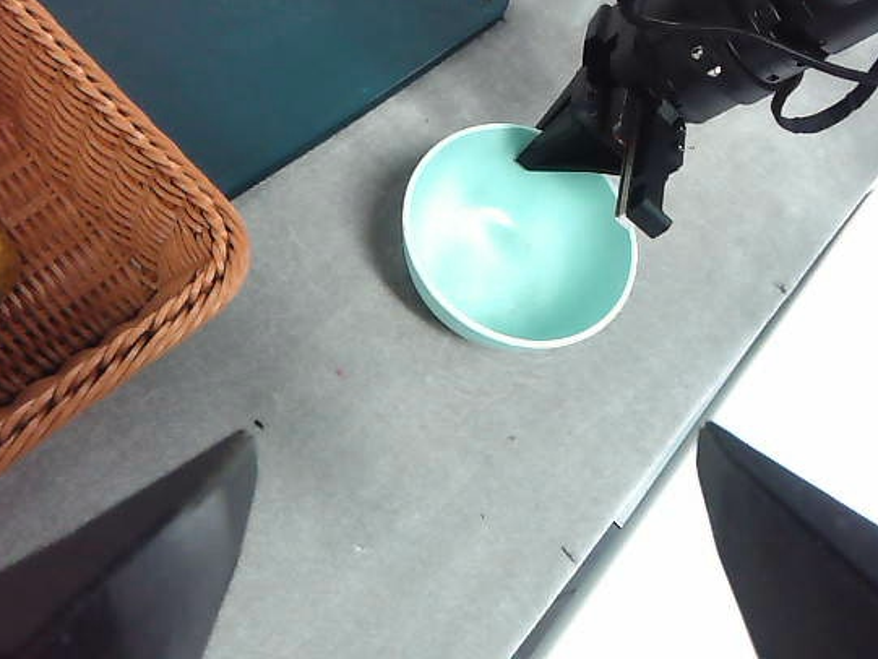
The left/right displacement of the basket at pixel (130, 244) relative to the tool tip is 6.3 inches left.
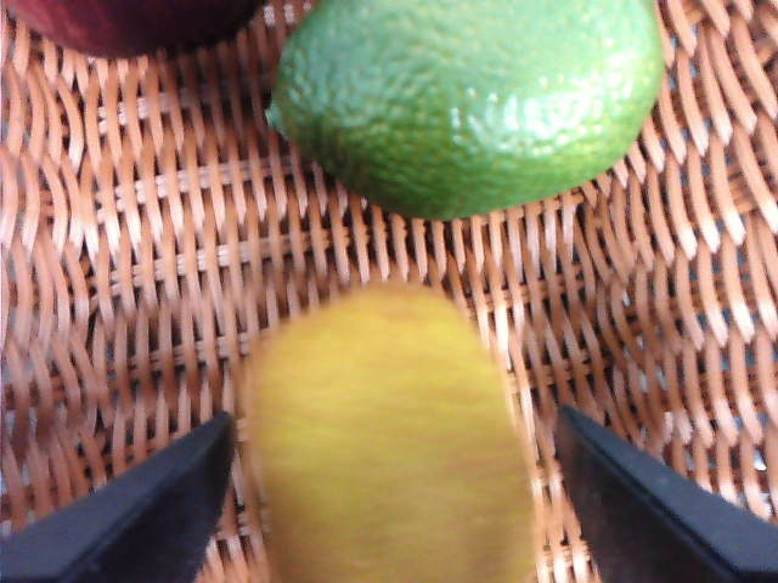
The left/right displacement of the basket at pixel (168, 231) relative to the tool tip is 2.4 inches left.
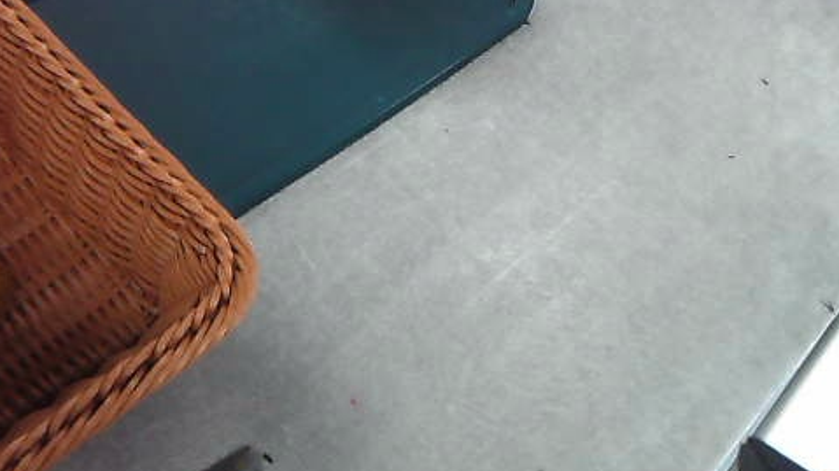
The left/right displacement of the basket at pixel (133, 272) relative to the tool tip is 6.3 inches left.
